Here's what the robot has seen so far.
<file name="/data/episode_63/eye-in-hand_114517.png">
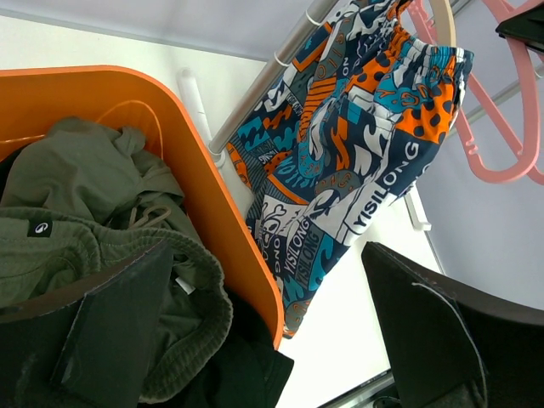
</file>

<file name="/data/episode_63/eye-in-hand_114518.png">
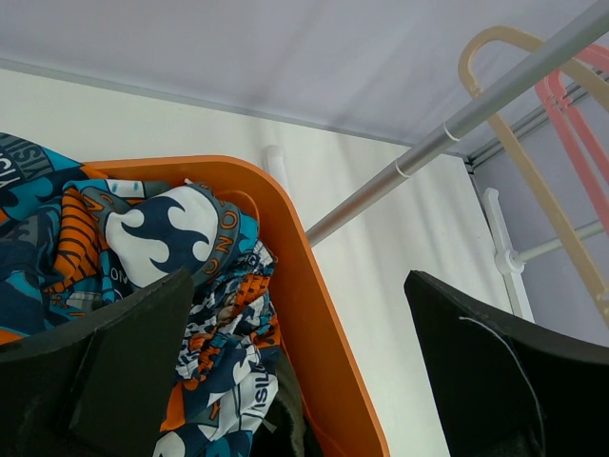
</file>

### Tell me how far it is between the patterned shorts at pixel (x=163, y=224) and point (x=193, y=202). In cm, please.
Approximately 3.6 centimeters.

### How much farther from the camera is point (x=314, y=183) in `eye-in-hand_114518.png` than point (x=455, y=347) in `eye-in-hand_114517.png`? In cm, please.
58.2 centimeters.

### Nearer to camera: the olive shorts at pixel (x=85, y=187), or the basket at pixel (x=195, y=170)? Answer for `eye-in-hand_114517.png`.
The olive shorts.

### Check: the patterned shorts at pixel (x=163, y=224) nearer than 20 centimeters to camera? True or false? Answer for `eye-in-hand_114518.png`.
False.

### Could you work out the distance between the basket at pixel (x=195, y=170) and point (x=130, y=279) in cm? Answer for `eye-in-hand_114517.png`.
Approximately 32.6 centimeters.

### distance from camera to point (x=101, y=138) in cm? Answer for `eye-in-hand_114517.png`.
Approximately 33.5 centimeters.

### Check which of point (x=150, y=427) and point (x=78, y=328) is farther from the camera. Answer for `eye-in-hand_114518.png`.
Point (x=150, y=427).

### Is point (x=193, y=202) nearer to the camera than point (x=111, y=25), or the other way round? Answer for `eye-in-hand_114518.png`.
Point (x=193, y=202).

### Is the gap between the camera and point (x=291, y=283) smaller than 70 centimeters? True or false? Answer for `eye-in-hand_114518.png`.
True.

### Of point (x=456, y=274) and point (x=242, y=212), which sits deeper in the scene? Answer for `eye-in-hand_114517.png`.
Point (x=456, y=274).

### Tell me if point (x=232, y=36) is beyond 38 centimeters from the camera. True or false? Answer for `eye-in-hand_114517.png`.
True.

